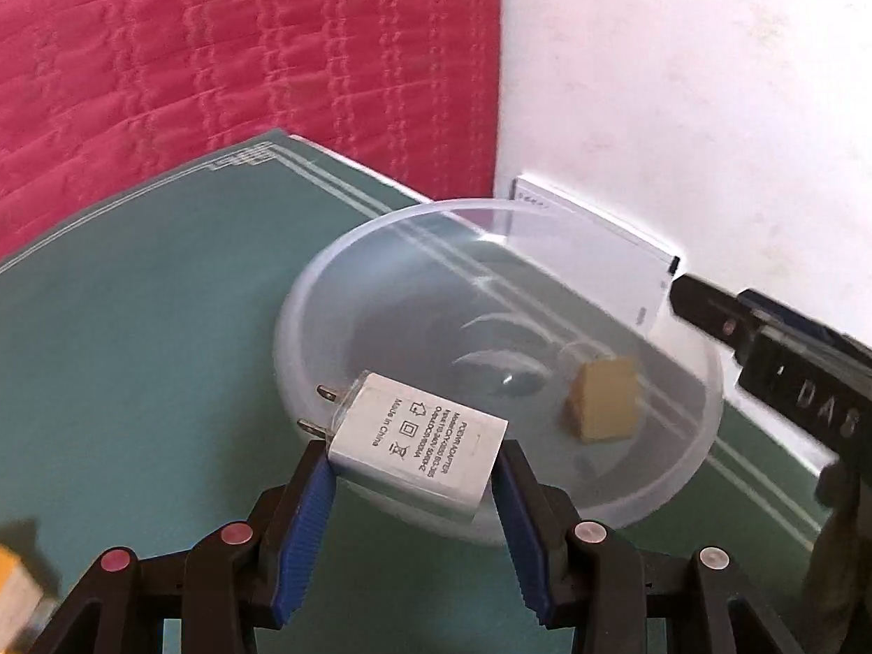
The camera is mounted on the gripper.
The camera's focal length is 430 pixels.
The overall length of the white power adapter works out to 4 centimeters.
For the white power adapter, the width is 3 centimeters.
Weighing the green table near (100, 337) against the small wooden block for camera distance, the nearer is the small wooden block.
Straight-line distance, the white power adapter near (415, 441) to the green table: 26 centimeters.
Between the white power adapter and the red quilted bed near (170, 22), the greater distance from the camera belongs to the red quilted bed.
